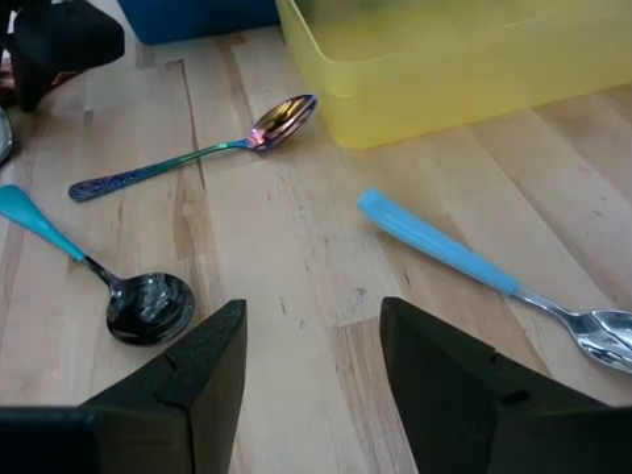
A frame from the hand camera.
If this photo were flipped horizontally, which side of the iridescent spoon at pixel <277, 125> would the blue-handled spoon at pixel <150, 302> appear on, right or left?
(A) left
(B) right
(B)

If a scanner moves across this frame right to left, which of the iridescent spoon at pixel <277, 125> or the blue-handled spoon at pixel <150, 302> gets scanned earlier?
(A) the blue-handled spoon
(B) the iridescent spoon
(B)

